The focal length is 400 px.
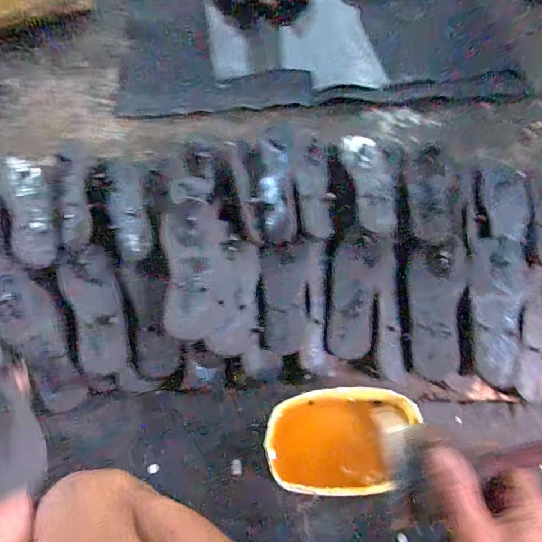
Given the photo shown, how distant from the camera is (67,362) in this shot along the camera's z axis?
24.47 inches

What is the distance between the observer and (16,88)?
1.098m

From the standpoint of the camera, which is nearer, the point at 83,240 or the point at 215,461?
the point at 215,461

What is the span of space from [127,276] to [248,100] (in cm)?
59.2

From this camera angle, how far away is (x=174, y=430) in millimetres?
600

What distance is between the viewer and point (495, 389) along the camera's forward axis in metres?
0.581

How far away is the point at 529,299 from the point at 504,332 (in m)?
0.093

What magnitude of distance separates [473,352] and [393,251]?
20.6 cm

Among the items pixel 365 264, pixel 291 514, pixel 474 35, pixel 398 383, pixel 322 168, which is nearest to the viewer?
pixel 291 514

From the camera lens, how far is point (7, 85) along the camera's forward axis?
1.102 m

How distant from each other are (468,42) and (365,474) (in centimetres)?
102.8

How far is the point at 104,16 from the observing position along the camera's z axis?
1.214 m

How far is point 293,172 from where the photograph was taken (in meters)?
0.749

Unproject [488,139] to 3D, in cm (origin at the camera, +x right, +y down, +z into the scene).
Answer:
(52.1, -31.3, 95.3)

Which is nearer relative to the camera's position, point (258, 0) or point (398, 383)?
point (398, 383)

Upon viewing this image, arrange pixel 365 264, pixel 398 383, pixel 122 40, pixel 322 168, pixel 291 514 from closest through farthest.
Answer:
pixel 291 514 < pixel 398 383 < pixel 365 264 < pixel 322 168 < pixel 122 40

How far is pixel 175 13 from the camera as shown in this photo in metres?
1.214

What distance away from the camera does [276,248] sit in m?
0.698

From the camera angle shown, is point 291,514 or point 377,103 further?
point 377,103

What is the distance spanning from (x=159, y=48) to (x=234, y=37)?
8.43 inches

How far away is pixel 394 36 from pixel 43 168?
0.998m

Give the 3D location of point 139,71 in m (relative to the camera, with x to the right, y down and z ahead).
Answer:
(-0.360, -0.545, 1.155)

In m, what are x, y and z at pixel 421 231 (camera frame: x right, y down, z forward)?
(0.260, -0.067, 0.684)
